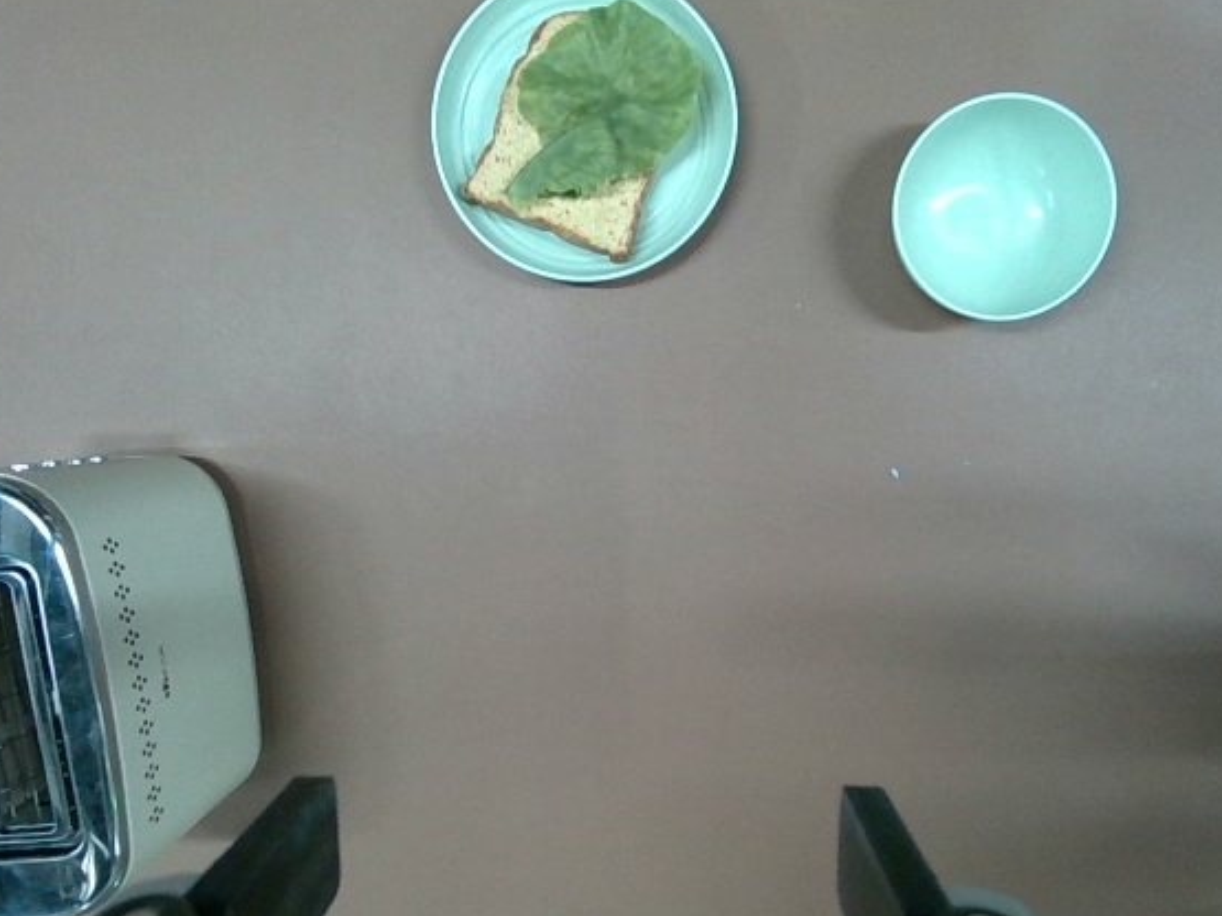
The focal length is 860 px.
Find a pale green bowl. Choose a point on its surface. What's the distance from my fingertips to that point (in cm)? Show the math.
Where the fingertips would meet: pixel (589, 832), depth ≈ 16.4 cm
Pale green bowl: pixel (1005, 205), depth ≈ 55.8 cm
Ahead = object depth − fingertip depth = 55.8 − 16.4 = 39.4 cm
Right of the fingertips ≈ 24.8 cm
Down from the fingertips ≈ -26.2 cm
Distance = √(ahead² + right² + down²) = √(39.4² + 24.8² + (-26.2)²) = 53.4 cm
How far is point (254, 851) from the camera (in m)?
0.12
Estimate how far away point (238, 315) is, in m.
0.60
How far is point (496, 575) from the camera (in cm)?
61.3
